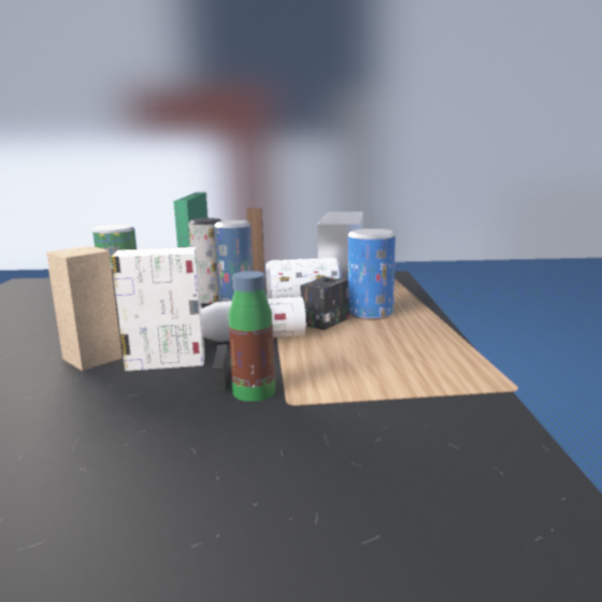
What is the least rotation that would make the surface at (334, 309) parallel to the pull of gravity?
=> ~0 degrees.
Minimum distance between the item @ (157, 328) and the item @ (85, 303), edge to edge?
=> ~0.5 in.
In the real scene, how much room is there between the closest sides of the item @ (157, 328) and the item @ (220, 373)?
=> ~0.9 in.
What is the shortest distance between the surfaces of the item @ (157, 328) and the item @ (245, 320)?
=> ~2.9 in.
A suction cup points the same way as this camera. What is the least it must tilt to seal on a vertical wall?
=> ~16 degrees.
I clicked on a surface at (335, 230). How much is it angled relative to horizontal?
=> ~90 degrees.
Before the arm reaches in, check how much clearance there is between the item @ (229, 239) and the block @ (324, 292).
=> ~4.4 in.
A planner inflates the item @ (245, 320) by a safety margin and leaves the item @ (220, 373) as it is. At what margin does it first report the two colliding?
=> ~0.3 in.
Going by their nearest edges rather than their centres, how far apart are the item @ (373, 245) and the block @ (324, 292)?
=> ~0.3 in.
